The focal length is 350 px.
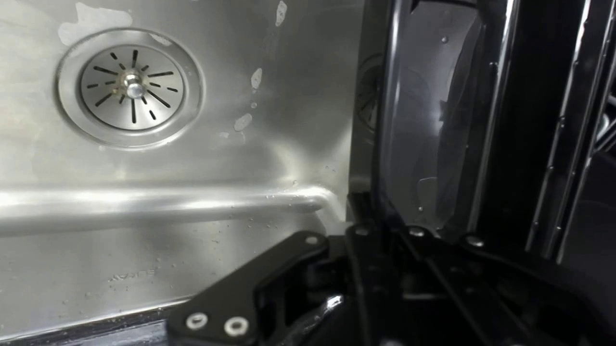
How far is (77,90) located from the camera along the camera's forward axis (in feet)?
0.910

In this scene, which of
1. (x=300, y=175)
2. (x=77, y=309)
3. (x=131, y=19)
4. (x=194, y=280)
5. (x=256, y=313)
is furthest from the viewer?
(x=300, y=175)

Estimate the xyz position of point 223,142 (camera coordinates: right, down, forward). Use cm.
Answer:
(-9.1, -3.6, 37.7)

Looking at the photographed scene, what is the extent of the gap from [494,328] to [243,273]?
64mm

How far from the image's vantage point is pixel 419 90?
172 millimetres

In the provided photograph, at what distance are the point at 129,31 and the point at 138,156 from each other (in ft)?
0.404

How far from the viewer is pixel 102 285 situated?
30.7 centimetres

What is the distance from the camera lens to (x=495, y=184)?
7.43 inches

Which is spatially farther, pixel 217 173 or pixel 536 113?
pixel 217 173

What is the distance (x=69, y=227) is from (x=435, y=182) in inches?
12.89

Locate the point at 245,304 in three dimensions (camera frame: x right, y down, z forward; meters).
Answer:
(-0.016, 0.033, 0.090)

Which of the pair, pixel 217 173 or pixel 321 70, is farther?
pixel 217 173

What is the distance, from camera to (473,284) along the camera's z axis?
9.2cm

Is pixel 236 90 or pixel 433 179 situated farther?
pixel 236 90

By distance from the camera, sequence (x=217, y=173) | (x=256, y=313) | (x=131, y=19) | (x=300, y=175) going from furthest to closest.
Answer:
(x=300, y=175) > (x=217, y=173) > (x=131, y=19) > (x=256, y=313)

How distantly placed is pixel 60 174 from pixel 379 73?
313mm

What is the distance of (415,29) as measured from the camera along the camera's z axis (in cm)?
16.1

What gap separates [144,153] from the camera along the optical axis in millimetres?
344

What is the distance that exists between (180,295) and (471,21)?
1.034 ft

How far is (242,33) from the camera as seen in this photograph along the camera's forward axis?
302 mm

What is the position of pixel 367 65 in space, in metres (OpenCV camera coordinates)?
(0.025, -0.047, 0.149)

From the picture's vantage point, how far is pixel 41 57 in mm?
251

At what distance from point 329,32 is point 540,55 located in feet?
0.680
